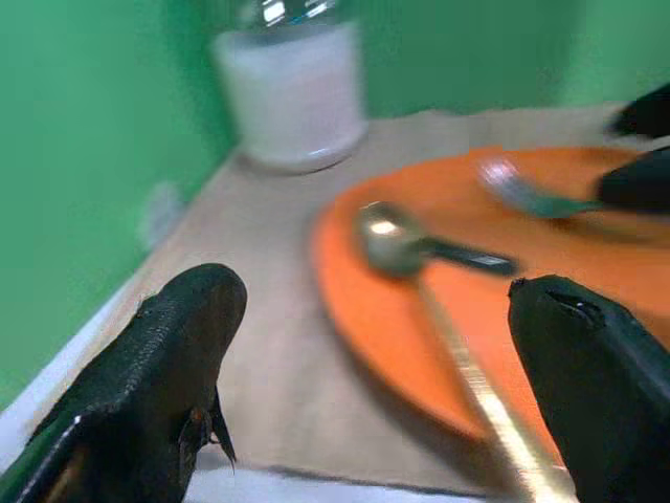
The surface at <29, 406> and the spoon at pixel <393, 238> are 8 inches apart.
distance from the surface at <513, 106> to the surface at <292, 469> is roughly 14 inches
From where the picture was taken, the spoon at pixel <393, 238> is about 9 inches away.
Of the surface at <513, 106> and the surface at <262, 343>, the one sitting further away is the surface at <513, 106>.
